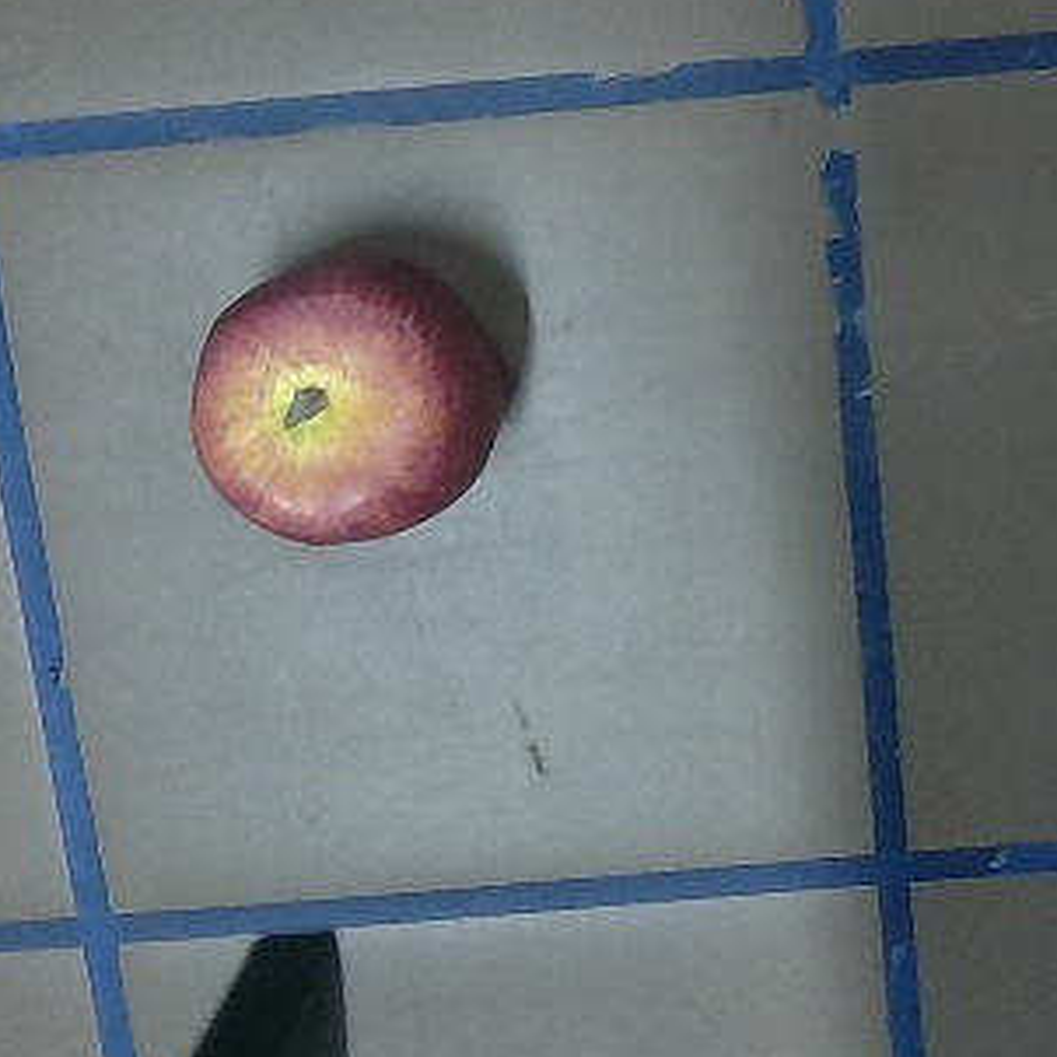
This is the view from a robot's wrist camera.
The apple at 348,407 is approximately 7.7 cm in width.
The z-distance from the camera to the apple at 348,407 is 39.8 cm.
